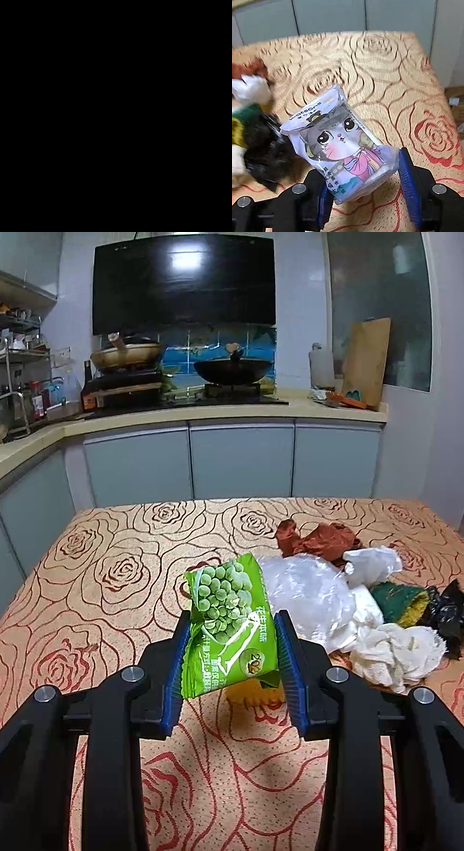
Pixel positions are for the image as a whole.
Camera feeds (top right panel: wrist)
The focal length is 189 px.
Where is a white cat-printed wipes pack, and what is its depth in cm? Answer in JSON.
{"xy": [342, 144], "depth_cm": 8.9}
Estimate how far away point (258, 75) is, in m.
0.228
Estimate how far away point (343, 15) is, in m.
0.857
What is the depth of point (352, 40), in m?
0.359
